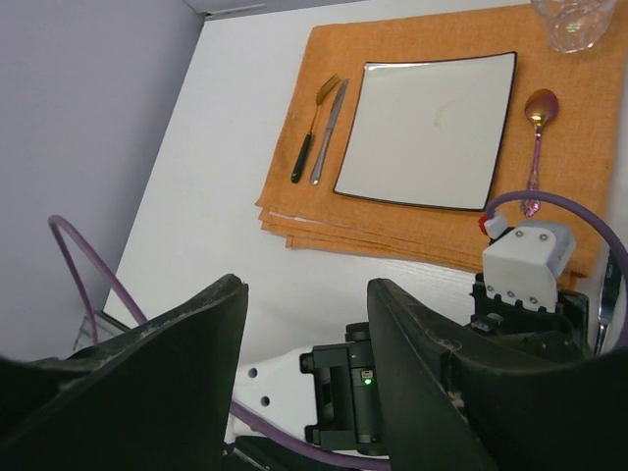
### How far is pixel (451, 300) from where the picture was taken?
Around 48.0 cm.

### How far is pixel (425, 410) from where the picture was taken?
Around 7.4 cm.

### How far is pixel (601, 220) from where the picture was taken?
Around 40.0 cm.

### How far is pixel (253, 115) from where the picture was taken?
Around 73.6 cm.

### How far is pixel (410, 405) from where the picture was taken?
Around 8.5 cm.

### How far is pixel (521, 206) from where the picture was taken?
Around 45.8 cm.

